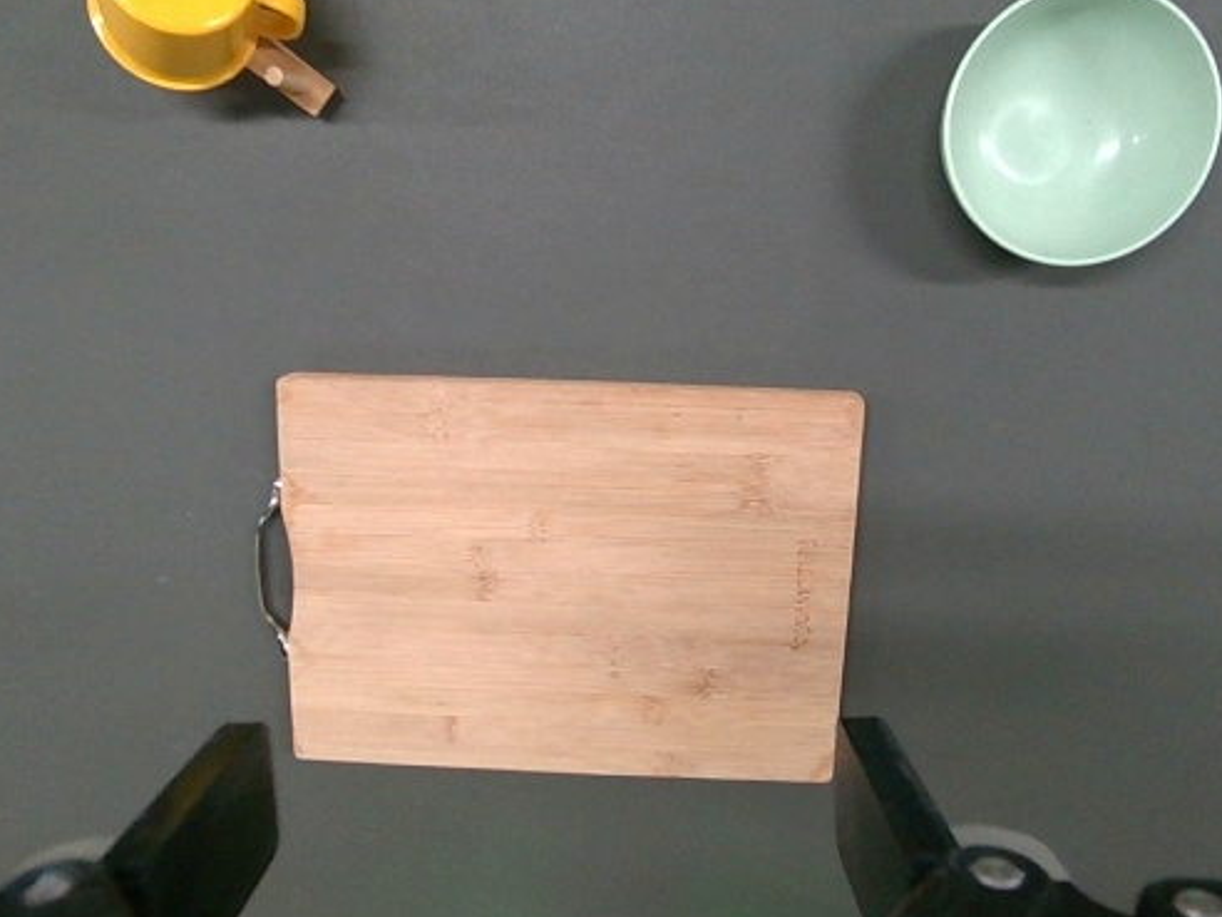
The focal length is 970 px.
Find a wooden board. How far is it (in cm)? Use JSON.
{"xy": [552, 575], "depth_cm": 56.5}
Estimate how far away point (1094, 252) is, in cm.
48.7
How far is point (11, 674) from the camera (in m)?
0.599
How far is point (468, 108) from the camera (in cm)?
52.6
